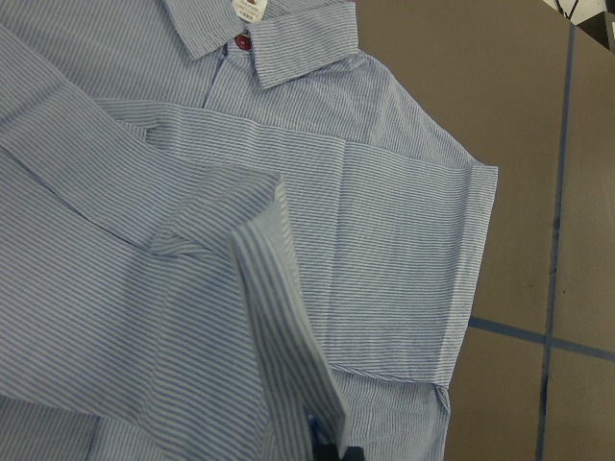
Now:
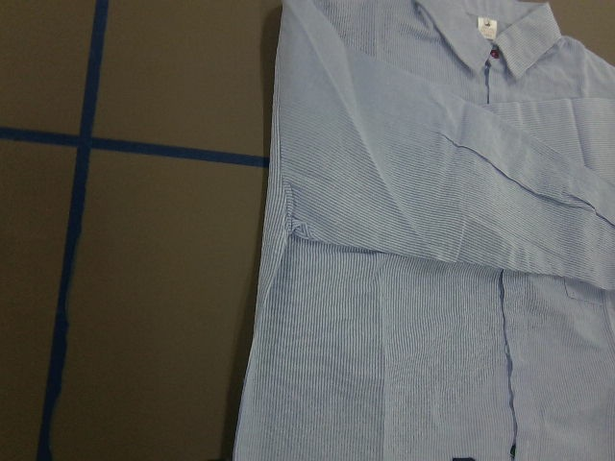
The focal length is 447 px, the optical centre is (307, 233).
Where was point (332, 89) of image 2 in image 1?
out of view
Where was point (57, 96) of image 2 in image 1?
out of view
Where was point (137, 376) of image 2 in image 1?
out of view
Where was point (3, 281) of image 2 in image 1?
out of view
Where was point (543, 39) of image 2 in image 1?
[328, 47]
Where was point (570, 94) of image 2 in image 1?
[349, 134]
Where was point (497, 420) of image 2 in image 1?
out of view
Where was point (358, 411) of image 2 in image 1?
out of view
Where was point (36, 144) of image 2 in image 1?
out of view
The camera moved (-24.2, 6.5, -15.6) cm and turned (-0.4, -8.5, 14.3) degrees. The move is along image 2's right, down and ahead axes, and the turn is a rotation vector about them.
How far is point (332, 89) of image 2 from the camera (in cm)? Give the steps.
In image 1: out of view, so can't triangulate
Depth ~ 42.8 cm
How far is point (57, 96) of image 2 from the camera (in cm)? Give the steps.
In image 1: out of view, so can't triangulate
Depth ~ 35.1 cm
